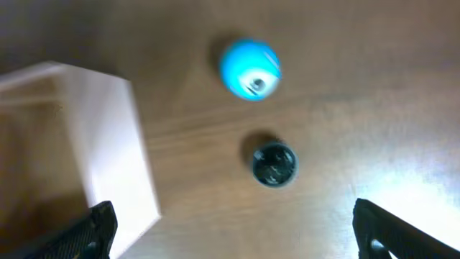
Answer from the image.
the black round disc toy at pixel x=275, y=161 lateral displacement: 5.1 cm to the right.
the blue toy at pixel x=249, y=62 lateral displacement: 2.0 cm to the right.
